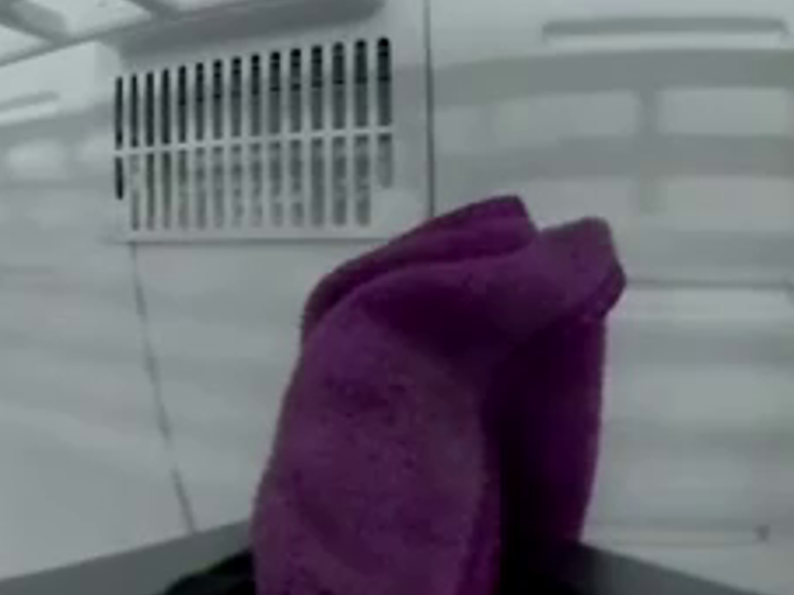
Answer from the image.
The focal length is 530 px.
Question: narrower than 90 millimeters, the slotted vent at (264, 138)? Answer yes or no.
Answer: Yes.

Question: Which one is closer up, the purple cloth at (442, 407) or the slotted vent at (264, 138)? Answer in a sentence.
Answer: Of the purple cloth at (442, 407) and the slotted vent at (264, 138), the camera is closer to the purple cloth.

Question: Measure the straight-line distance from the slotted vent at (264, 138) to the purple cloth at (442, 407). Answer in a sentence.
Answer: As the crow flies, the slotted vent at (264, 138) to the purple cloth at (442, 407) is 8.4 centimeters.

